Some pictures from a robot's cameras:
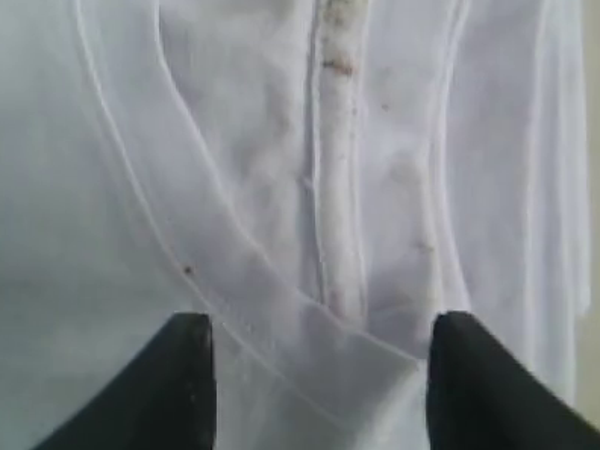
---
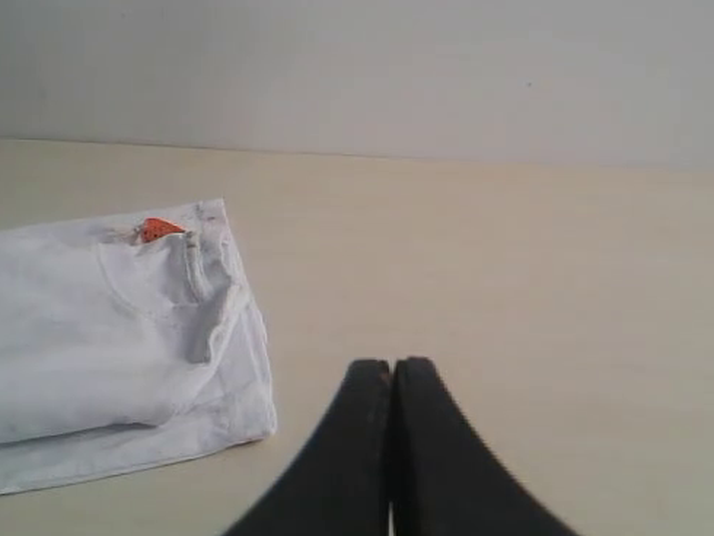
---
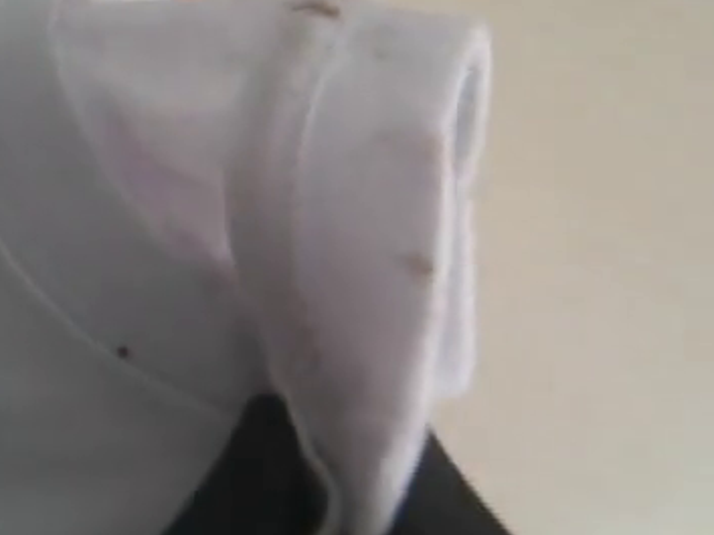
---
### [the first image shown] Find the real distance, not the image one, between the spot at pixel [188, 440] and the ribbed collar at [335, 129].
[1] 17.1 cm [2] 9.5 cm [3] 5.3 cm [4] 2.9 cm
2

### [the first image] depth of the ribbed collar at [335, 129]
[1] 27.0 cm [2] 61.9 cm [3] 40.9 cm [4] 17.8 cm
4

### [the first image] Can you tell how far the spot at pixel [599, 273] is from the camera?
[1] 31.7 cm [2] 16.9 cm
2

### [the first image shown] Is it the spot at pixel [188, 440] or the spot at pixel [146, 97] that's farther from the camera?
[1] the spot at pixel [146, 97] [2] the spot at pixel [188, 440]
1

